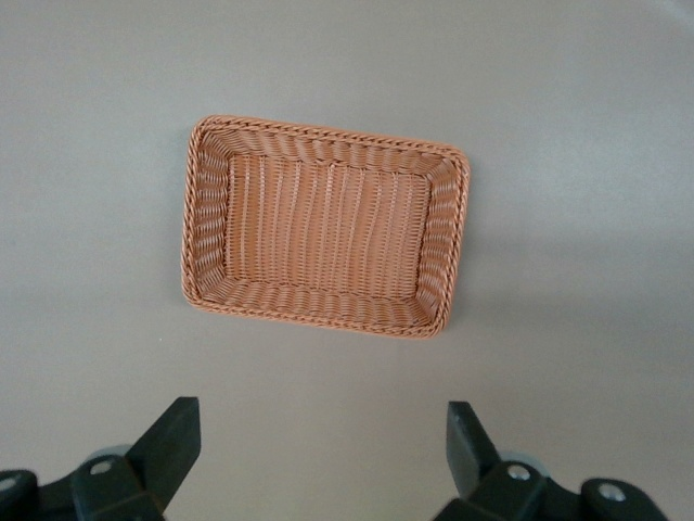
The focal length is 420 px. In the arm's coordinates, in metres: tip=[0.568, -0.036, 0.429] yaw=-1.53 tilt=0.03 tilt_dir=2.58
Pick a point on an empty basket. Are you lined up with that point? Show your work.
Empty basket: at (206, 217)
Going straight down, the gripper lands at: (349, 274)
Gap right in the image ≈ -0.185 m
Gap up in the image ≈ 0.083 m
Image right, in the arm's axes = (cos(yaw), sin(yaw)) = (cos(-1.53), sin(-1.53)) = (0.041, -0.999)
Image up, in the arm's axes = (-sin(yaw), cos(yaw)) = (0.999, 0.041)
Move = gap right × image right + gap up × image up = -0.185 × (0.041, -0.999) + 0.083 × (0.999, 0.041) = (0.075, 0.188) m
Target = tip + move = (0.568, -0.036) + (0.075, 0.188) = (0.643, 0.152) m
Distance to move = √(0.075² + 0.188²) = 0.202 m
Lined up (within 0.02 m)? 0.202 ≥ 0.02, so no
